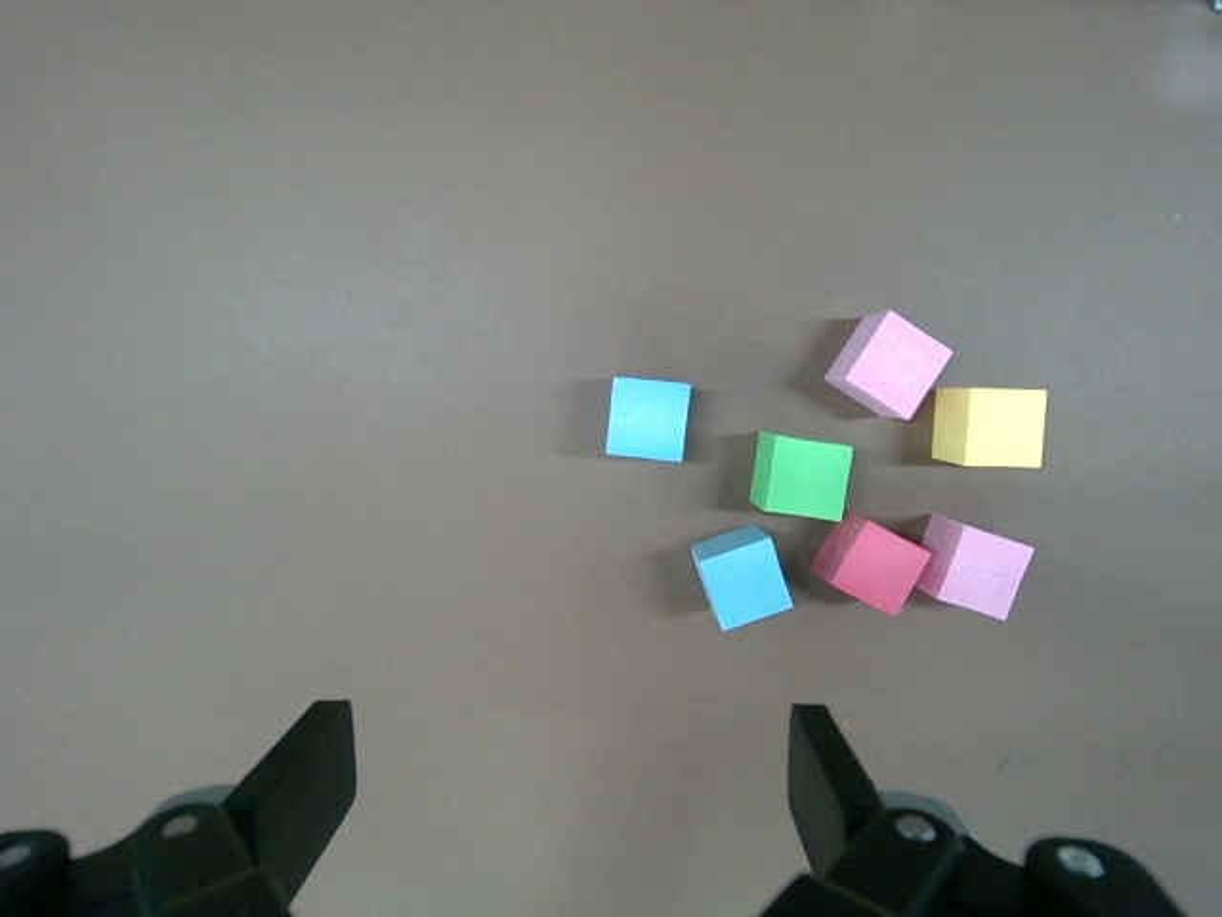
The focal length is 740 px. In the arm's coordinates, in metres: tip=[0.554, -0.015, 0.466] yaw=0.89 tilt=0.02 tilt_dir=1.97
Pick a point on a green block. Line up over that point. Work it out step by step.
Green block: at (802, 478)
Where the gripper would land: (599, 503)
Offset right in the picture ≈ 0.160 m
Offset up in the picture ≈ 0.024 m
Picture right, in the arm's axes = (cos(yaw), sin(yaw)) = (cos(0.89), sin(0.89)) = (0.629, 0.777)
Picture up, in the arm's axes = (-sin(yaw), cos(yaw)) = (-0.777, 0.629)
Move = offset right × picture right + offset up × picture up = 0.160 × (0.629, 0.777) + 0.024 × (-0.777, 0.629) = (0.082, 0.139) m
Goal = tip + move = (0.554, -0.015) + (0.082, 0.139) = (0.636, 0.124) m
Distance to move = √(0.082² + 0.139²) = 0.161 m
Lined up before moving (within 0.02 m)? 0.161 ≥ 0.02, so no
